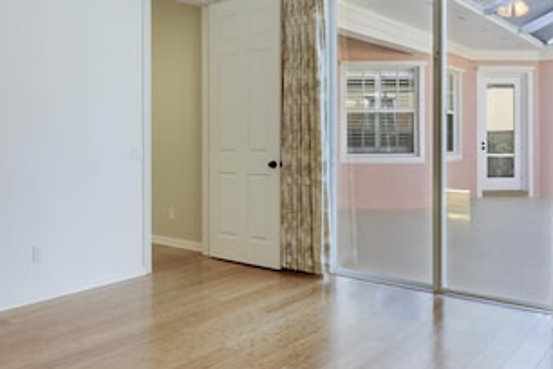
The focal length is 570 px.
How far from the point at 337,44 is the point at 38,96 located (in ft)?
8.63

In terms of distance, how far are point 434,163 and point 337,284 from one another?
4.07 feet

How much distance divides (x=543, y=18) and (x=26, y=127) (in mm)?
3749

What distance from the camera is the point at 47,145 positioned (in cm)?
412

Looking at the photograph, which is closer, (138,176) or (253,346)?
(253,346)

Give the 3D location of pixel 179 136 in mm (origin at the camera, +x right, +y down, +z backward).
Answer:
(-1078, -523, -6171)

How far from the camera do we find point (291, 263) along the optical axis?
17.2 feet

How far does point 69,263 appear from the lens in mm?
4304

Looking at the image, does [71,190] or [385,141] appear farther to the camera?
[385,141]

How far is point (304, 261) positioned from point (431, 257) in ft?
3.42

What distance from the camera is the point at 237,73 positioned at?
5.50 metres

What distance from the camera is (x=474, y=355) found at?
133 inches

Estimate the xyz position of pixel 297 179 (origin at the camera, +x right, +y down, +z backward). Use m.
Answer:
(0.16, -0.04, -5.17)

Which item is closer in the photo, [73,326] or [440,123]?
[73,326]

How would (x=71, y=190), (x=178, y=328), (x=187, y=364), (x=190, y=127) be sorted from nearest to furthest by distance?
(x=187, y=364) → (x=178, y=328) → (x=71, y=190) → (x=190, y=127)

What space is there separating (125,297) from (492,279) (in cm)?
280

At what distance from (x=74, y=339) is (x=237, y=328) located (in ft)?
3.38

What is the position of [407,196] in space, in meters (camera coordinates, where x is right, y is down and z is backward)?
(1.05, 0.10, -5.00)

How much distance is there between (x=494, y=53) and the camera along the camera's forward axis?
484cm

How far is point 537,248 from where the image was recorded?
15.0 ft

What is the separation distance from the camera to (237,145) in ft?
18.2

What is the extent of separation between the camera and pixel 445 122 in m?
4.70

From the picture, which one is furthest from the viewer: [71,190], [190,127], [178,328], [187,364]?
[190,127]
